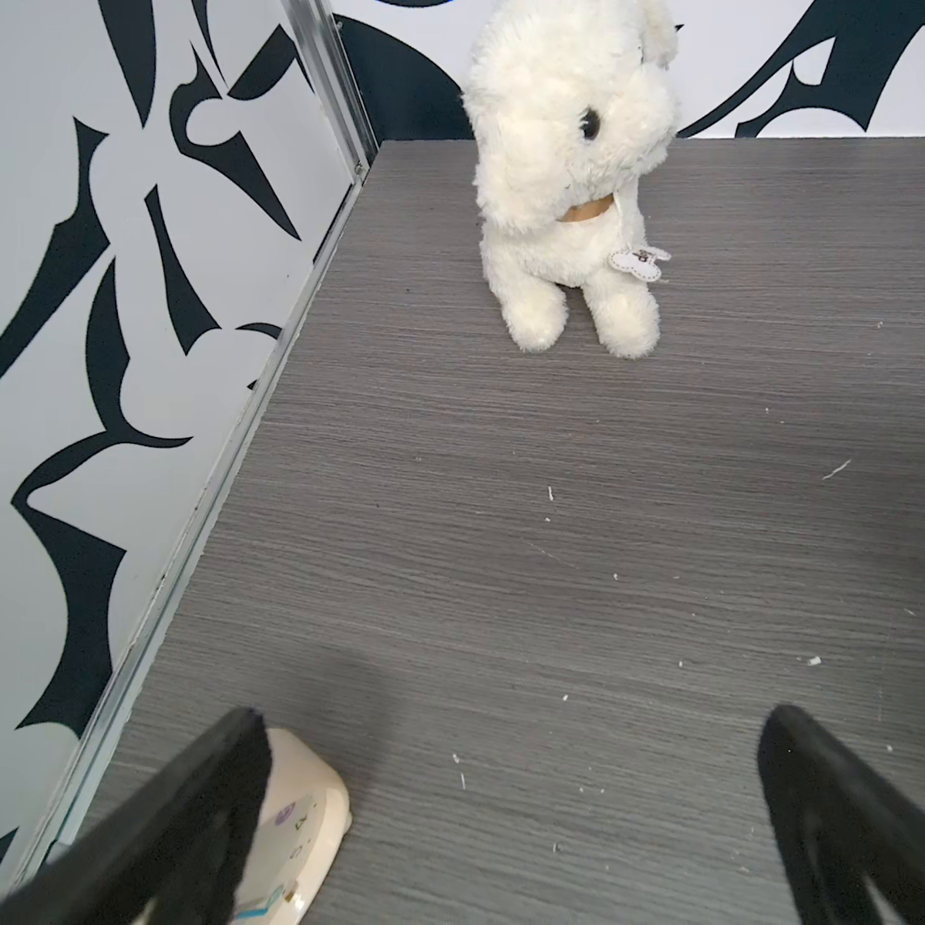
wrist frame vert delta from the tool axis to the white plush dog - up: 11.7 centimeters
the white plush dog sideways correction - right: 3.2 centimeters
the white plush dog forward separation from the gripper tips along the gripper's pointing direction - 23.4 centimeters
